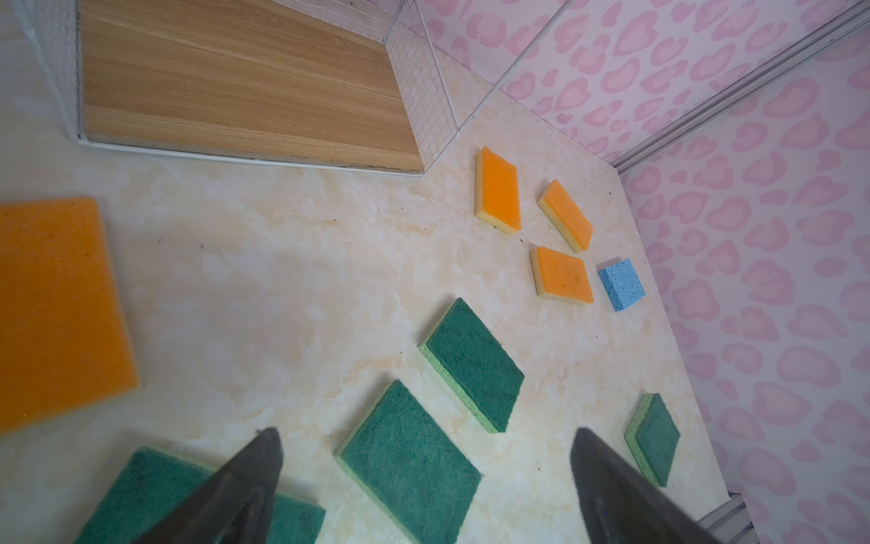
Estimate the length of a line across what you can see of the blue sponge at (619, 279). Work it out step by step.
Real size: about 7.6 cm
Edges: (613, 265), (631, 304)
Apparent size = sqrt((631 - 613)^2 + (304 - 265)^2) = 43 px
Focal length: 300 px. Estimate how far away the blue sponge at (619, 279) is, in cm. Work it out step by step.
Depth = focal length * real size / apparent size = 300 * 7.6 / 43 = 53.0 cm
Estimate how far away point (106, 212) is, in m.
0.207
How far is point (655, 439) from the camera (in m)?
0.444
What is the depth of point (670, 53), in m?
0.595
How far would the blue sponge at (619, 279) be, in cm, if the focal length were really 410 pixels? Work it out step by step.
Depth = focal length * real size / apparent size = 410 * 7.6 / 43 = 72.5 cm
